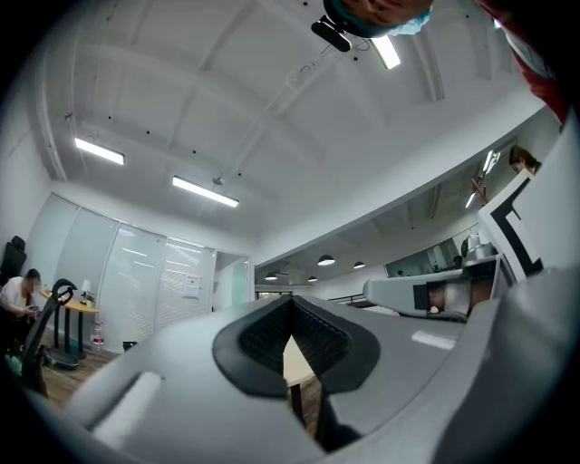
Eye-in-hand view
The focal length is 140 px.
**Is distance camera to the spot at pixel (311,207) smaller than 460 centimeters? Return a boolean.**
true

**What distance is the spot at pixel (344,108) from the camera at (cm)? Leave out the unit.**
186.5

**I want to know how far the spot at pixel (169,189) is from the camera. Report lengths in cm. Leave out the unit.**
247.9

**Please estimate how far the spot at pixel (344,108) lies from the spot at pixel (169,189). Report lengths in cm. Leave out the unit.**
402.0

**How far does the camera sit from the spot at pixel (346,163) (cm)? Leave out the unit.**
236.0

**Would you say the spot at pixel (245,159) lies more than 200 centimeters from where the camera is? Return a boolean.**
true

